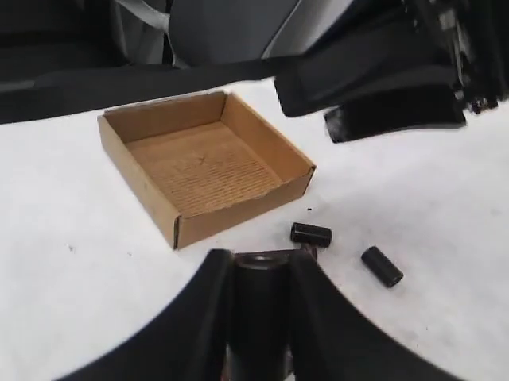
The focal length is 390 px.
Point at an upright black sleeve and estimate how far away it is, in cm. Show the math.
Pixel: (256, 317)
Endpoints: (231, 313), (288, 317)
Size in pixels = sqrt((288 - 231)^2 + (317 - 313)^2) = 57 px
Real size: about 1.5 cm
Depth = focal length * real size / size in pixels = 390 * 1.5 / 57 = 10.3 cm
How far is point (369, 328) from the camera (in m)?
0.08
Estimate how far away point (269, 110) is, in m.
0.58
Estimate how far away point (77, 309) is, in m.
0.28
